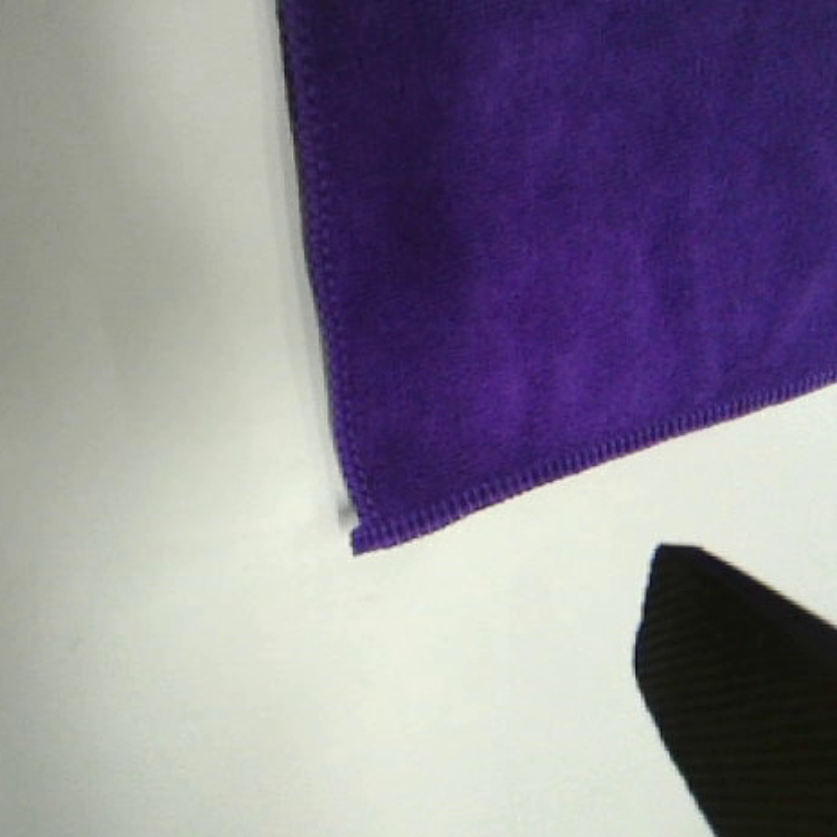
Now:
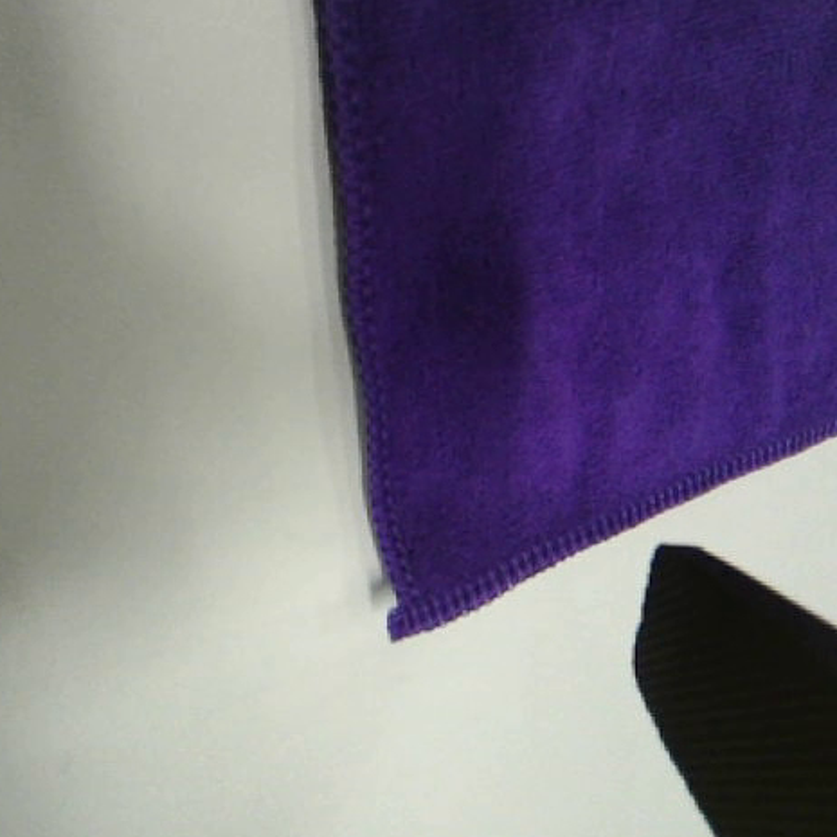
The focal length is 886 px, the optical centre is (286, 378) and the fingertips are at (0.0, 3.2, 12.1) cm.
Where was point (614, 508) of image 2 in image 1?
[559, 455]
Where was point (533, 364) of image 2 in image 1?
[477, 320]
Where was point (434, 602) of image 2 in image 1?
[392, 523]
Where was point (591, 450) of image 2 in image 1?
[535, 401]
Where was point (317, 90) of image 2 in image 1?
[281, 85]
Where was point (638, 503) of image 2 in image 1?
[581, 451]
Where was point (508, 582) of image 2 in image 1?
[459, 512]
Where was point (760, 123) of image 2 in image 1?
[678, 118]
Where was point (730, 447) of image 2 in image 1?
[670, 407]
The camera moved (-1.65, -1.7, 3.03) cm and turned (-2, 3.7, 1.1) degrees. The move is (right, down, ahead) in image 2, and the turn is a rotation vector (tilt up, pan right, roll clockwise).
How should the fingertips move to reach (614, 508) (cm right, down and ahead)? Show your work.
Match in image 1: (559, 455)
Lens distortion: small
With the camera's turn undone = (559, 455) rotated by (2, -3.7, -1.1) degrees = (498, 418)
Disparity in x = 498 - 614 = -116 px
Pixels from centre = 498 - 286 = 212 px
Depth = (focal length * move right - pixels from centre * move ahead) / disparity = (886 * (-1.65) - 212 * 3.03) / (-116) = (-1461.9 - 642.36) / (-116) = -2104.26 / (-116) = 18.1 cm
Right of the camera = (x - centre x) * depth / focal length = (614 - 286) * 18.1 / 886 = 6.7 cm
Down from the camera = (y - centre y) * depth / focal length = (508 - 378) * 18.1 / 886 = 2.7 cm
Offset = (right, down, depth) - fingertips = (6.7, 2.7, 18.1) - (0.0, 3.2, 12.1) = (6.7, -0.5, 6.0) cm
Would the fingertips close on that exact spot? no
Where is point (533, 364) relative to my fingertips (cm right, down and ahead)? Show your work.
Match in image 1: (477, 320)
Lens distortion: small
With the camera's turn undone = (477, 320) rotated by (2, -3.7, -1.1) degrees = (417, 287)
Disparity in x = 417 - 533 = -116 px
Pixels from centre = 417 - 286 = 131 px
Depth = (focal length * move right - pixels from centre * move ahead) / disparity = (886 * (-1.65) - 131 * 3.03) / (-116) = (-1461.9 - 396.93) / (-116) = -1858.83 / (-116) = 16.0 cm
Right of the camera = (x - centre x) * depth / focal length = (533 - 286) * 16.0 / 886 = 4.5 cm
Down from the camera = (y - centre y) * depth / focal length = (364 - 378) * 16.0 / 886 = -0.3 cm
Offset = (right, down, depth) - fingertips = (4.5, -0.3, 16.0) - (0.0, 3.2, 12.1) = (4.5, -3.5, 3.9) cm
Would the fingertips close on that exact spot? no
